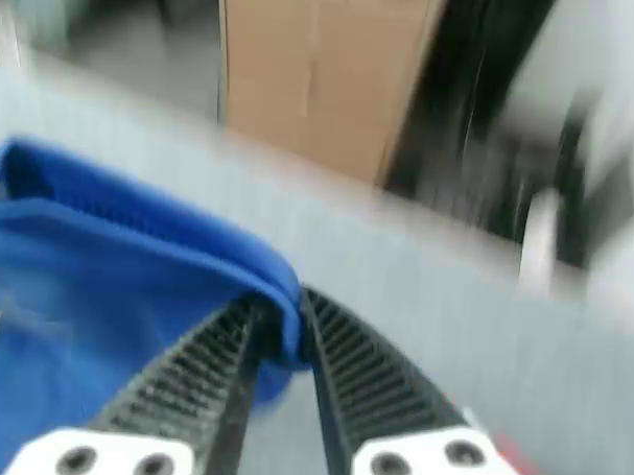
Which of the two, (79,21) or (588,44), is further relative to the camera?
(79,21)

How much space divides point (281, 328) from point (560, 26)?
1665mm

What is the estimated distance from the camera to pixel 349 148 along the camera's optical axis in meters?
1.377

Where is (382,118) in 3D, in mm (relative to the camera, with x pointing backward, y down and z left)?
(-1268, -320, -177)

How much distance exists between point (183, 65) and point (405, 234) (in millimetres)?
1659

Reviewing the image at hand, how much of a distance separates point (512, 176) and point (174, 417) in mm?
1794

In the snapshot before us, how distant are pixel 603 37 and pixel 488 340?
135.8cm

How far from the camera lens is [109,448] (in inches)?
2.92

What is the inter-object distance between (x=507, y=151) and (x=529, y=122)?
0.442ft

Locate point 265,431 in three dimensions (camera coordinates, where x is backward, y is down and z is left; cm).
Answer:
(-39.4, 15.9, 4.2)

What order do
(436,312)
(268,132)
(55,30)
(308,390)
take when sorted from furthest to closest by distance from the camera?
(55,30)
(268,132)
(436,312)
(308,390)

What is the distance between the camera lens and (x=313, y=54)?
47.42 inches

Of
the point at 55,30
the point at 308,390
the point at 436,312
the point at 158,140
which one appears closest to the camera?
the point at 308,390

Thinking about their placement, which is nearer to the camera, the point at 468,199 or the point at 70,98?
the point at 70,98

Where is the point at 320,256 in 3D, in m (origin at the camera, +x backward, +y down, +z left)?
(-0.509, 0.020, -0.003)

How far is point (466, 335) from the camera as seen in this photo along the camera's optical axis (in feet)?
1.536

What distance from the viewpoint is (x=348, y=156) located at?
139.7cm

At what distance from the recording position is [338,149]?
4.570ft

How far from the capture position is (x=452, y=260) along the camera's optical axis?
525mm

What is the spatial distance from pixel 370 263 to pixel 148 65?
1.715 metres

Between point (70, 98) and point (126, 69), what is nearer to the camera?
point (70, 98)

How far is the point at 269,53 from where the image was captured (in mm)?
1239

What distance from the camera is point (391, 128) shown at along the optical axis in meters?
1.287
